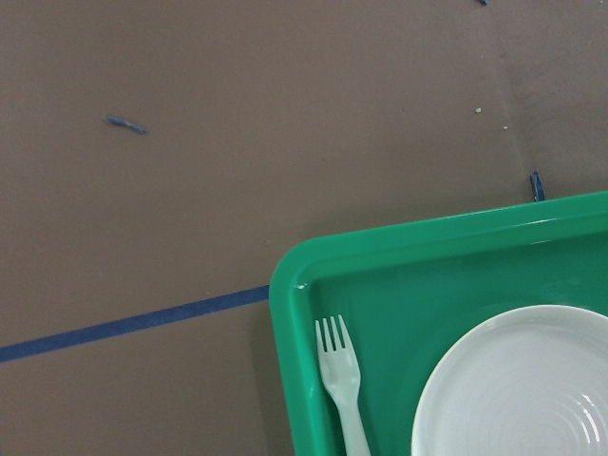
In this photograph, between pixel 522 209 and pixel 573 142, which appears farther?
pixel 573 142

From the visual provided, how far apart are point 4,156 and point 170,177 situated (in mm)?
122

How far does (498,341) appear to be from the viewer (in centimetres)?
29.0

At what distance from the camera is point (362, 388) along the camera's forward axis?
29.5 centimetres

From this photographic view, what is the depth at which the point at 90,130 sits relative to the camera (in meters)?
0.322

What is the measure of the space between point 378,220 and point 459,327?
0.091 meters

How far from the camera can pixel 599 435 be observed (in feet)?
0.930

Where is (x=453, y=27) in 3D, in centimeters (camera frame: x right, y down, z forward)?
(11.2, -15.3, 33.1)

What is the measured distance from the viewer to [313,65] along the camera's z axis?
1.073ft

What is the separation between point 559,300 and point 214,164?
25.9 cm

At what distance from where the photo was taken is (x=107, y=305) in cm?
31.1

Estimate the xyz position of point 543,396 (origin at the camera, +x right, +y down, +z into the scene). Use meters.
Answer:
(0.157, 0.109, 0.288)

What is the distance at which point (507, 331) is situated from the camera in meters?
0.290

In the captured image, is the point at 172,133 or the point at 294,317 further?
the point at 172,133

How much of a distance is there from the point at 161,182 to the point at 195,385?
0.145m

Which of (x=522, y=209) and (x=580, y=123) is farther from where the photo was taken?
(x=580, y=123)

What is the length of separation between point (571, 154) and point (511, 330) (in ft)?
0.449

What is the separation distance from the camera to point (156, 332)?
1.016 feet

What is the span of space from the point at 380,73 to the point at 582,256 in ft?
0.635

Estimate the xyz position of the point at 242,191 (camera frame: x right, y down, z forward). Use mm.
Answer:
(-44, -28, 318)

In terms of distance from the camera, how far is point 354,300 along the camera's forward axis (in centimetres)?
30.2
